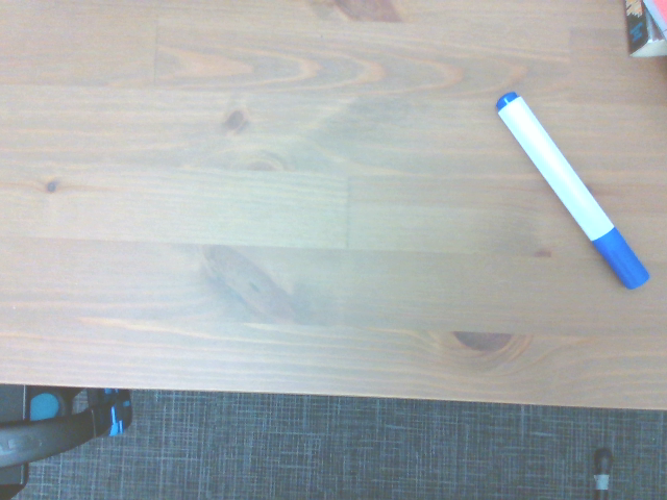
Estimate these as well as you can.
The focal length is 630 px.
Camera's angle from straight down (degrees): 2 deg
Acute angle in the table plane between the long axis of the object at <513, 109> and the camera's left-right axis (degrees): 55 deg
